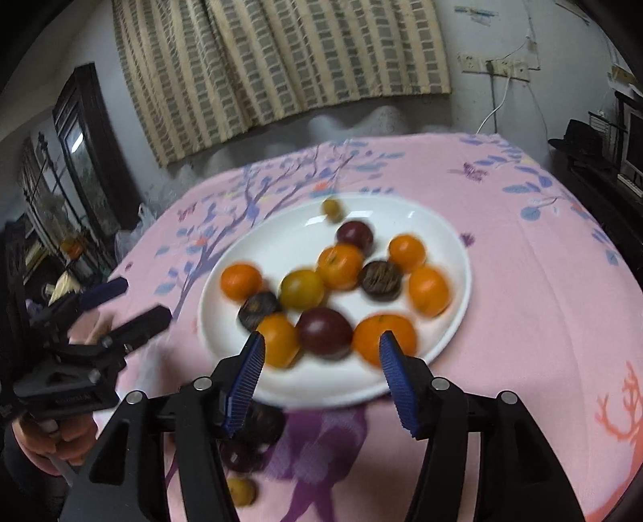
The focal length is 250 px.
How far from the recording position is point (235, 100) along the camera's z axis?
712 mm

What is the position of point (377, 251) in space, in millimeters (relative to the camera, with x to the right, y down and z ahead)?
(57, -22, 256)

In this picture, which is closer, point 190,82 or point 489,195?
point 489,195

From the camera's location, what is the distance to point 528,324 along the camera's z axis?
0.145 meters

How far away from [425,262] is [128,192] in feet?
5.694

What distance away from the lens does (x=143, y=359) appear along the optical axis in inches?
9.13

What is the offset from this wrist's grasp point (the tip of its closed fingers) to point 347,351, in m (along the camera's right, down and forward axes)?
(0.017, 0.023, 0.052)

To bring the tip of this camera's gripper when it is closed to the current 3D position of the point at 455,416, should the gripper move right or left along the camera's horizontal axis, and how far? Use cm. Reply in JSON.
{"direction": "right", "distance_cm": 3.8}

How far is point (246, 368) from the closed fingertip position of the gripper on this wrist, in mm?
51

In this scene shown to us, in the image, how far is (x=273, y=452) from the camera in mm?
140

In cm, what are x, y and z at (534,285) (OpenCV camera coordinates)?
(19.3, 1.1, 16.4)

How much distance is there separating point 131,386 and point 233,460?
0.186 meters

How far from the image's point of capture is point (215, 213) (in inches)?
18.14

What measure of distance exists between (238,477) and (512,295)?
0.877ft

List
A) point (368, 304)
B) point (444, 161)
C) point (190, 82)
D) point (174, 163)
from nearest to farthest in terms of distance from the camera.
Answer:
point (368, 304)
point (444, 161)
point (190, 82)
point (174, 163)

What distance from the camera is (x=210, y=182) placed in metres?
0.634

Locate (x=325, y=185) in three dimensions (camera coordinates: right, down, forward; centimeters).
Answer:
(0.4, -15.1, 40.5)

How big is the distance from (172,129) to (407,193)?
114.0 cm

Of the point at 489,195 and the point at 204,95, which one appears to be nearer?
the point at 489,195

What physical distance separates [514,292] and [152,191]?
177.4 centimetres

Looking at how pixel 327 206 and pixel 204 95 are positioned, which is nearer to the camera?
pixel 327 206

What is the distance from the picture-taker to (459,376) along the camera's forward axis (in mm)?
143

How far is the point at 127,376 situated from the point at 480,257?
1.401ft

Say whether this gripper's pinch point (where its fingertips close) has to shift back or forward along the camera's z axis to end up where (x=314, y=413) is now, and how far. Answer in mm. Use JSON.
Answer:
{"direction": "forward", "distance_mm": 27}

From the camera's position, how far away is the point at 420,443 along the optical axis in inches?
4.75

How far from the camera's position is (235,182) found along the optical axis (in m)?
0.556

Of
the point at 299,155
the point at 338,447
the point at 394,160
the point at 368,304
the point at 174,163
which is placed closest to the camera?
the point at 338,447
